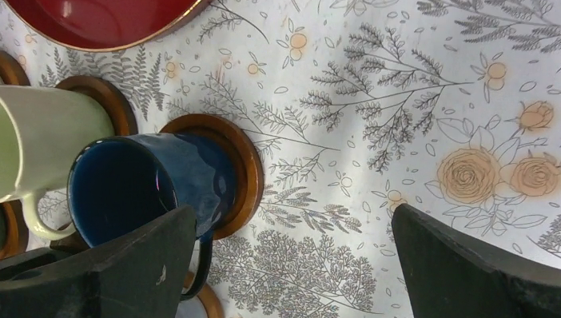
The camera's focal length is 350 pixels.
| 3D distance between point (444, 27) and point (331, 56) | 0.079 m. |
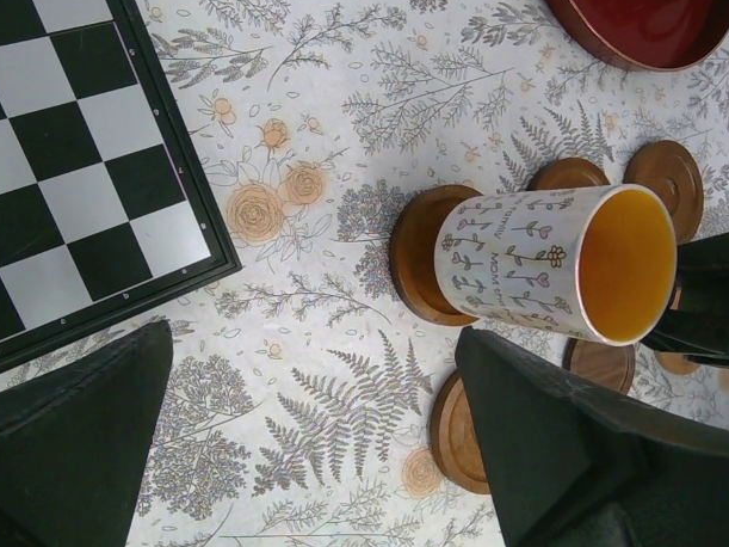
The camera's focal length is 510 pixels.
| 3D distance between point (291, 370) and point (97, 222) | 0.157 m. |
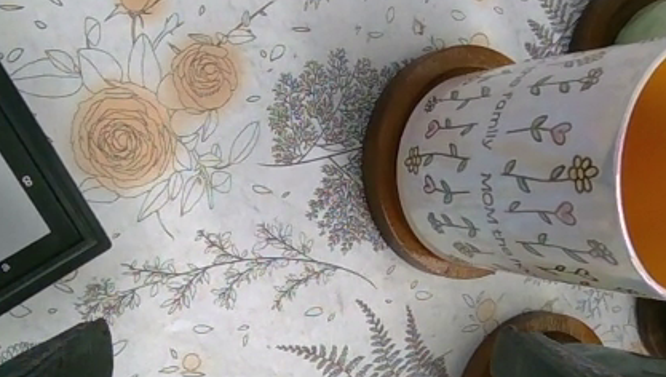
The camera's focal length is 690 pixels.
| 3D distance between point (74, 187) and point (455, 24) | 0.195 m. |
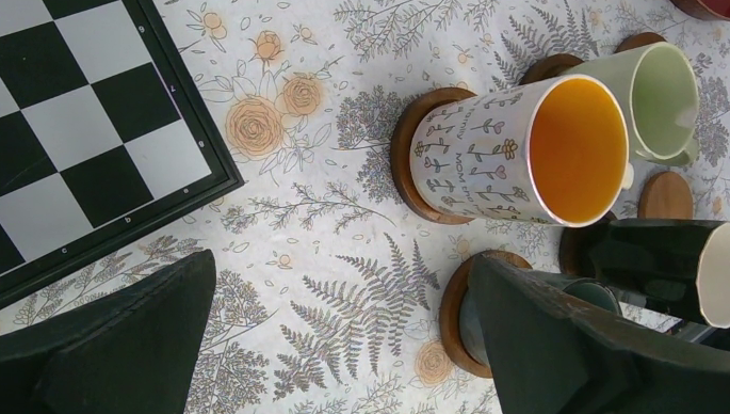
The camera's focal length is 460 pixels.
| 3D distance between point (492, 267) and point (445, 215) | 0.235 m. |
